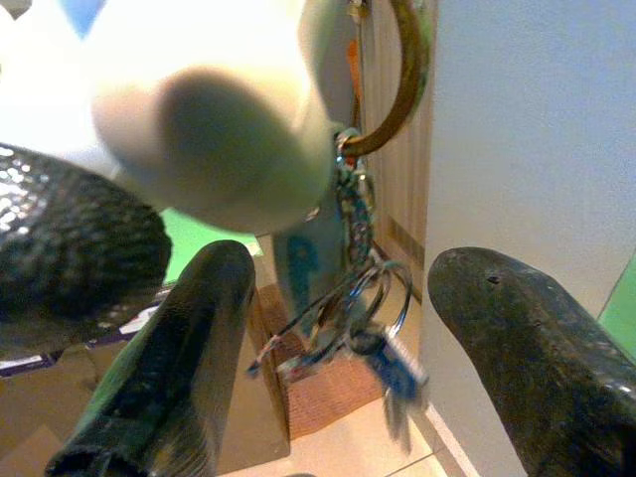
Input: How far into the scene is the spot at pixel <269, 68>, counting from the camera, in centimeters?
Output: The camera is 6.1cm from the spot at pixel <269, 68>.
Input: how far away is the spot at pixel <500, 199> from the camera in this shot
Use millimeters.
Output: About 462mm.
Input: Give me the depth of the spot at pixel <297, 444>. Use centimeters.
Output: Roughly 87.3cm.
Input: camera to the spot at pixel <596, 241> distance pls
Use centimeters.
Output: Somewhere near 35.6cm.
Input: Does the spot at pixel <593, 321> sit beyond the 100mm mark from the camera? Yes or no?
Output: no
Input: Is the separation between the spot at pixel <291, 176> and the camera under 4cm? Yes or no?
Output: no
